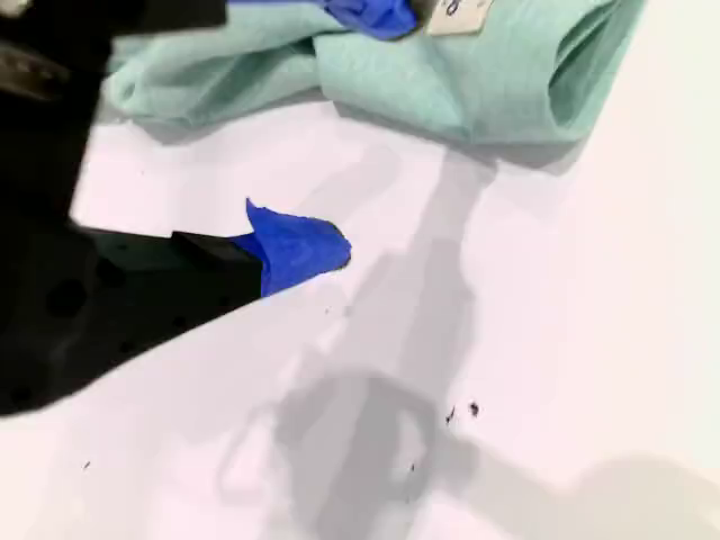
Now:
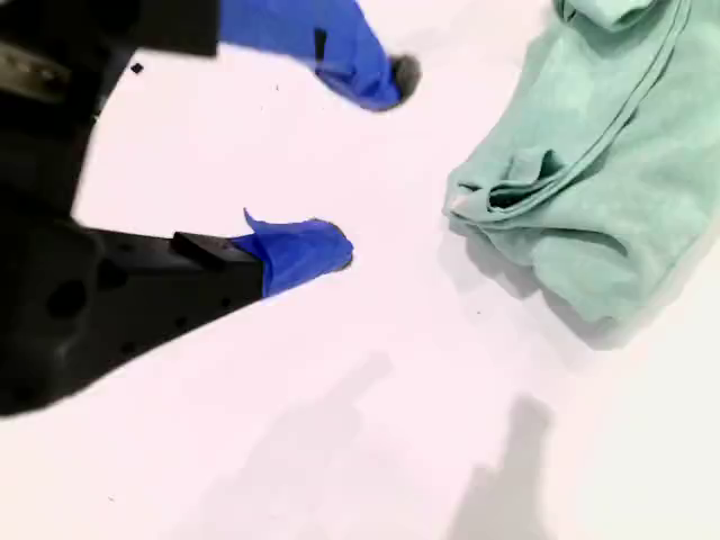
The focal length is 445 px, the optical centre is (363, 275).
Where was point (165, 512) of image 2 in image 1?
out of view
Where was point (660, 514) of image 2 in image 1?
[270, 349]
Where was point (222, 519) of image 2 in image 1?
out of view
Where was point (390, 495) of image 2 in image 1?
[111, 381]
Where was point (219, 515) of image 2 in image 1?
out of view
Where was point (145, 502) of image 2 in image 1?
out of view
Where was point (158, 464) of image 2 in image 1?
out of view
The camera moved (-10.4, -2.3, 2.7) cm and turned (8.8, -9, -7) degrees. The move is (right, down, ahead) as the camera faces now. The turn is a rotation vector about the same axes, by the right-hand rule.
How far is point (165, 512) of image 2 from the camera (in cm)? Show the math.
Same point in image 1: out of view, so can't triangulate
Estimated depth: about 24.5 cm
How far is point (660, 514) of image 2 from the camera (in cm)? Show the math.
Same point in image 1: (270, 349)
Lens distortion: small
With the camera's turn undone = (270, 349) rotated by (-8.8, 9, 7) degrees = (327, 411)
Shift in x = 327 - 660 = -333 px
Pixels from centre = 327 - 363 = -36 px
Depth = (focal length * move right - pixels from centre * move ahead) / shift = (445 * (-10.4) - (-36) * 2.7) / (-333) = (-4628 - (-97.2)) / (-333) = -4530.8 / (-333) = 13.6 cm
